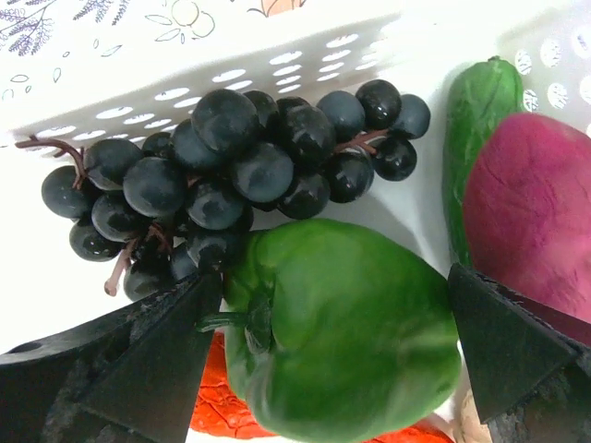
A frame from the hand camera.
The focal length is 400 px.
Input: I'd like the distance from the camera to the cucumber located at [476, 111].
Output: 14.6 centimetres.
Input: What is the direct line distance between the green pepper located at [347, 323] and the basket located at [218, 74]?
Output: 7.7 centimetres.
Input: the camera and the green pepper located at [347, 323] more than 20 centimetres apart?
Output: Nope.
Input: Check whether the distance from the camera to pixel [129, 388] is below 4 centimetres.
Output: Nope.
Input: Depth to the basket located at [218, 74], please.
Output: 10.3 centimetres.
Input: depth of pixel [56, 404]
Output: 6.8 centimetres.
